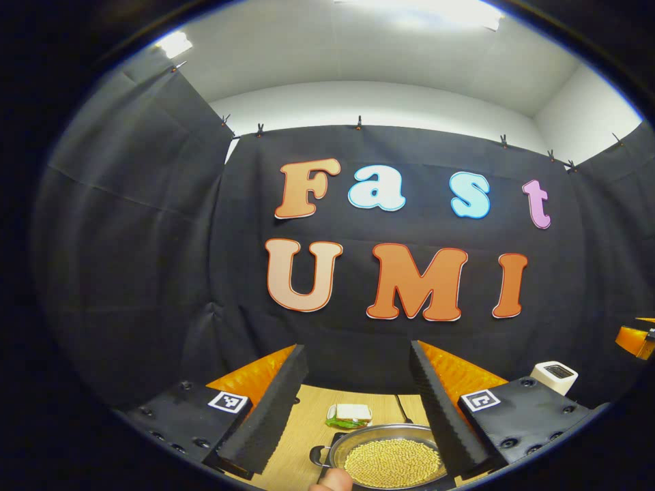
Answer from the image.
I want to know how far point (417,398) is from the camera. Give it in centimeters.
=> 58
Report the depth value at point (471,341). Give it in centimeters.
=> 59
What depth does the camera see point (426,157) at? Give it in centimeters.
=> 78
